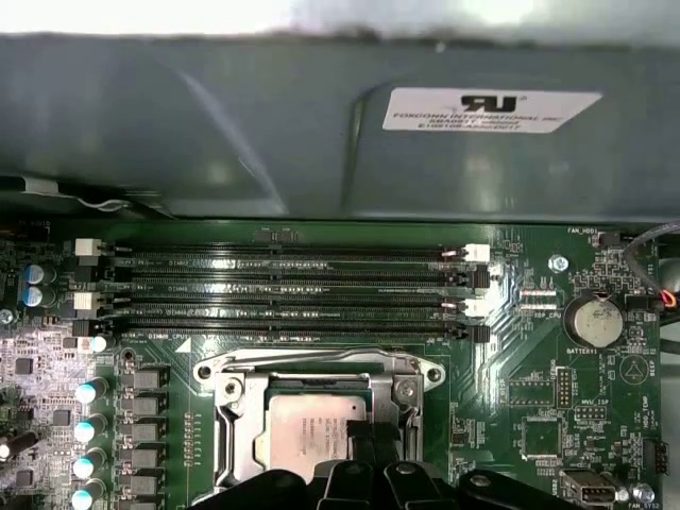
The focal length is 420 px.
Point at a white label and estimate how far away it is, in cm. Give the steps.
Pixel: (417, 108)
Endpoints: (388, 108), (578, 112)
Size in the image = sqrt((578 - 388)**2 + (112 - 108)**2) = 190 px
Real size ~ 3.0 cm
Depth = focal length * real size / size in the image = 420 * 3.0 / 190 = 6.6 cm
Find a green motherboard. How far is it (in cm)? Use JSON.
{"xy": [534, 316], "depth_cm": 17.5}
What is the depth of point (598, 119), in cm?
6.8
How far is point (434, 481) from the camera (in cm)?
10.3
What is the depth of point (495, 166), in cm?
9.5
